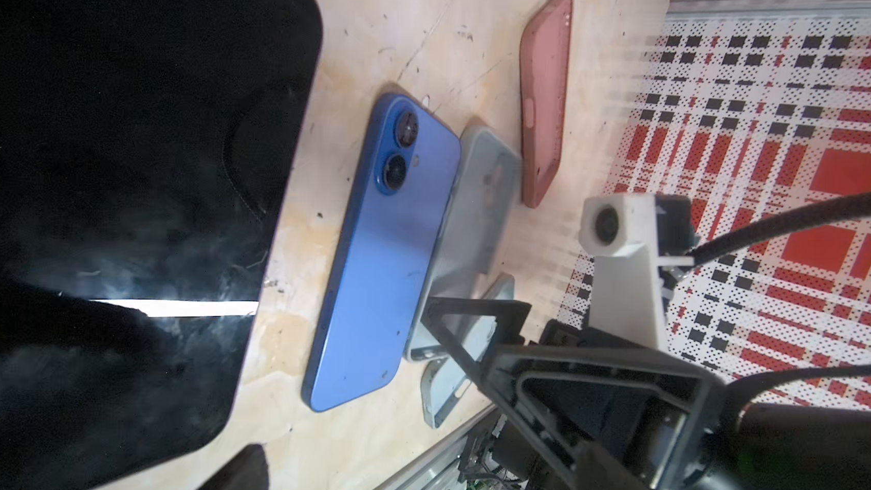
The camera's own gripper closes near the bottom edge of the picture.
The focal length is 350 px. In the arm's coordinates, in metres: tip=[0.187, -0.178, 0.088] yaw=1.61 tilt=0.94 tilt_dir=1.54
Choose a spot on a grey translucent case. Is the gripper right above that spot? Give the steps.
Grey translucent case: at (479, 208)
Where the gripper would land: (249, 342)
Offset right in the picture ≈ 0.174 m
Offset up in the picture ≈ -0.001 m
Picture right, in the arm's axes = (cos(yaw), sin(yaw)) = (cos(1.61), sin(1.61)) = (-0.039, 0.999)
Picture up, in the arm's axes = (-sin(yaw), cos(yaw)) = (-0.999, -0.039)
Move = offset right · picture right + offset up · picture up = 0.174 · (-0.039, 0.999) + (-0.001) · (-0.999, -0.039) = (-0.006, 0.174) m
Goal = tip + move = (0.187, -0.178) + (-0.006, 0.174) = (0.181, -0.004) m
Length of the move = √((-0.006)² + 0.174²) = 0.174 m
Lined up (within 0.02 m)? 0.174 ≥ 0.02, so no
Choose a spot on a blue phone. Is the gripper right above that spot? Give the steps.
Blue phone: at (384, 260)
Where the gripper would land: (249, 342)
Offset right in the picture ≈ 0.071 m
Offset up in the picture ≈ 0.005 m
Picture right, in the arm's axes = (cos(yaw), sin(yaw)) = (cos(1.61), sin(1.61)) = (-0.039, 0.999)
Picture up, in the arm's axes = (-sin(yaw), cos(yaw)) = (-0.999, -0.039)
Move = offset right · picture right + offset up · picture up = 0.071 · (-0.039, 0.999) + 0.005 · (-0.999, -0.039) = (-0.008, 0.071) m
Goal = tip + move = (0.187, -0.178) + (-0.008, 0.071) = (0.179, -0.107) m
Length of the move = √((-0.008)² + 0.071²) = 0.071 m
Lined up (within 0.02 m)? 0.071 ≥ 0.02, so no
